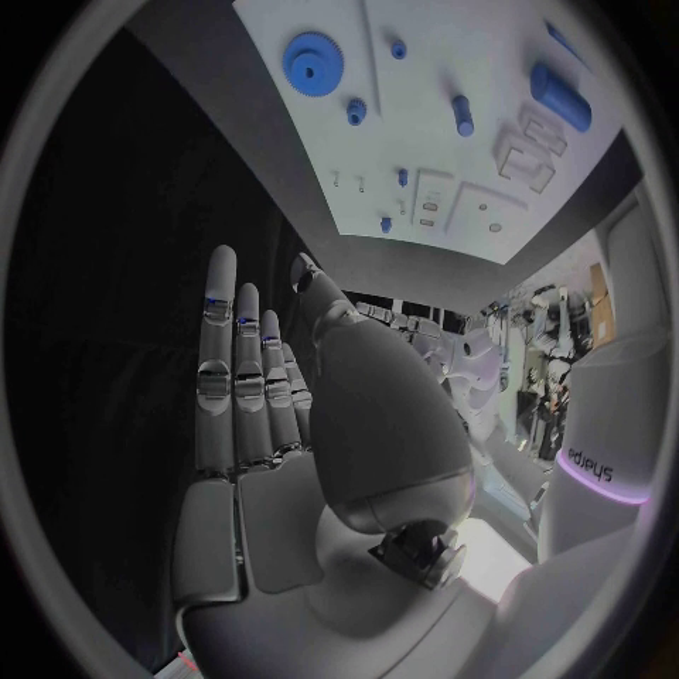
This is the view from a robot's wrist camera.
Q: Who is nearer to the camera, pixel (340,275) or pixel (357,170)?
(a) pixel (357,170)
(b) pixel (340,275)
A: a
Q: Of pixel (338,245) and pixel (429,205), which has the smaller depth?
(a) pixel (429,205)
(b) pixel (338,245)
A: a
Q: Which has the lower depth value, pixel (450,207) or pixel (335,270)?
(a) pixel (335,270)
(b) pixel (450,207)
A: b
